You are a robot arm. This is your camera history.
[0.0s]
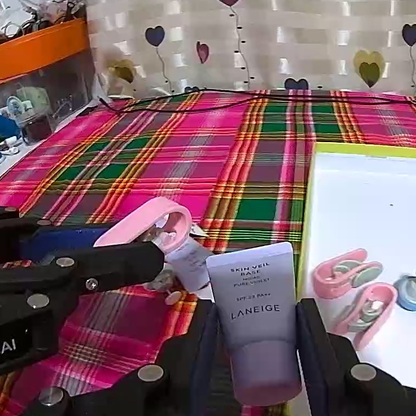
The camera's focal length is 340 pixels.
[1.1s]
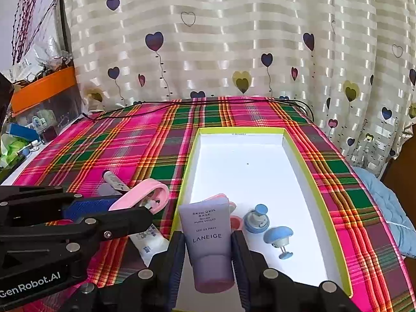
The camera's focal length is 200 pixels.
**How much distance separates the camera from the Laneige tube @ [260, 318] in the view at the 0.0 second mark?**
Roughly 11.5 centimeters from the viewpoint.

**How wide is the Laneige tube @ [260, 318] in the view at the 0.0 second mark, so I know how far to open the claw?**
That'd be about 2.6 centimeters.

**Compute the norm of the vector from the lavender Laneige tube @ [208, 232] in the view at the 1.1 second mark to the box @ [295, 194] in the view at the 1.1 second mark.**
Approximately 16.6 centimeters.

